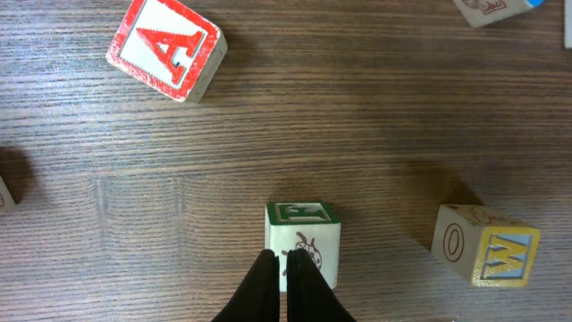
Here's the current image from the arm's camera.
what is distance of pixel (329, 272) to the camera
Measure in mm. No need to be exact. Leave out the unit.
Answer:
121
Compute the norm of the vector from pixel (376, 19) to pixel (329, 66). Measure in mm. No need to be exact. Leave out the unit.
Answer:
31
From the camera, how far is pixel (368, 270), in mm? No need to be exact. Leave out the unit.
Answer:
158
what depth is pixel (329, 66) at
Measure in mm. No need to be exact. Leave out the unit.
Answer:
137
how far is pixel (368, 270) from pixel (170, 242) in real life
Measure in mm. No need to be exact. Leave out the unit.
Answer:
106
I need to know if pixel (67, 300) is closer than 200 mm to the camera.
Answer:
Yes.
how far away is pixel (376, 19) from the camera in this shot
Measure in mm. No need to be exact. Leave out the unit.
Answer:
135
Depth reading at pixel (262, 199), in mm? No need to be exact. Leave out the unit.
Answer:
145
